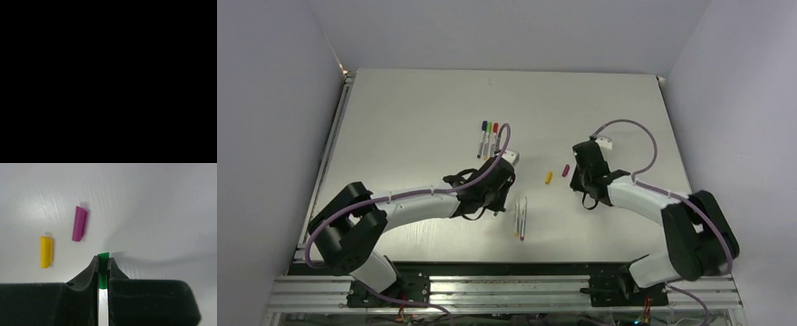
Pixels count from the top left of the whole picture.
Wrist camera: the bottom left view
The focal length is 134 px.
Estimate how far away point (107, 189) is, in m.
0.156
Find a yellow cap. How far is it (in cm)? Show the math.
Pixel: (46, 252)
Opposite edges: (46, 236), (46, 268)
Size in pixels = 268 - 236 = 32 px
True size ≈ 4.2 cm
Distance = focal length * true size / size in pixels = 134 * 4.2 / 32 = 17.6 cm
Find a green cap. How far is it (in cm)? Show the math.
Pixel: (103, 258)
Opposite edges: (103, 253), (103, 289)
Size in pixels = 289 - 253 = 36 px
True size ≈ 3.7 cm
Distance = focal length * true size / size in pixels = 134 * 3.7 / 36 = 13.8 cm
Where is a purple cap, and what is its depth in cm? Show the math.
Pixel: (80, 223)
Opposite edges: (78, 241), (82, 207)
Size in pixels = sqrt((82 - 78)^2 + (241 - 207)^2) = 34 px
True size ≈ 4.1 cm
Distance = focal length * true size / size in pixels = 134 * 4.1 / 34 = 16.2 cm
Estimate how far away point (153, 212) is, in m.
0.154
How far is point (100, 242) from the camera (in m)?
0.168
